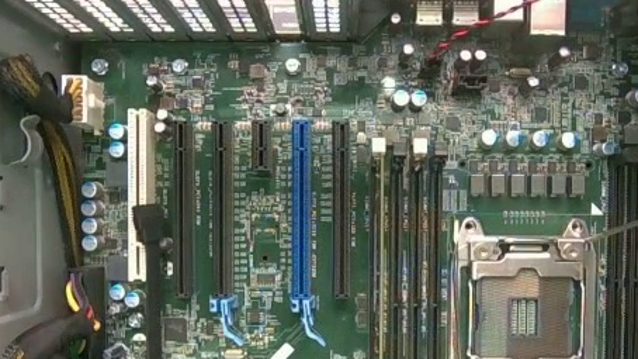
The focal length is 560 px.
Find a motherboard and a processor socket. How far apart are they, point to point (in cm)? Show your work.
Motherboard: at (264, 248), depth ≈ 29.4 cm
Processor socket: at (523, 318), depth ≈ 29.4 cm
Gap in the image plane ≈ 14.2 cm
Depth gap = 29.4 − 29.4 = 0.0 cm
Distance = √(gap in the image plane² + depth gap²) = √(14.2² + 0.0²) = 14.2 cm
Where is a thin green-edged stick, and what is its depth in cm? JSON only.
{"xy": [382, 276], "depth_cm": 29.2}
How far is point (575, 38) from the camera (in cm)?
29.1
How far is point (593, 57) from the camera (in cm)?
29.1
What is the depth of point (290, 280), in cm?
29.4
